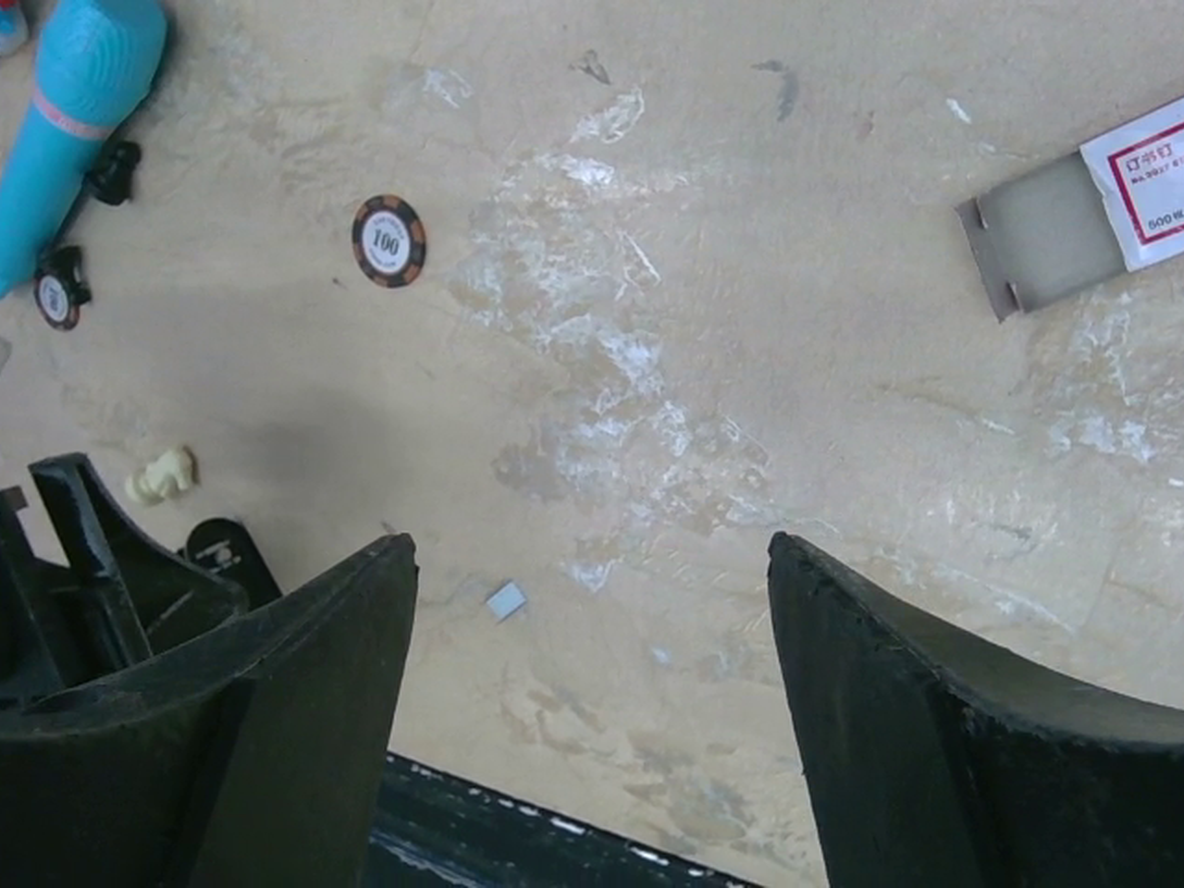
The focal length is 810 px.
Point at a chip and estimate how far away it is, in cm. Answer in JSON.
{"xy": [385, 232], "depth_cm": 35.1}
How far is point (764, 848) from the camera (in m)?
0.358
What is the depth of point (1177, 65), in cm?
21.6
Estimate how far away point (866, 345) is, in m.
0.275
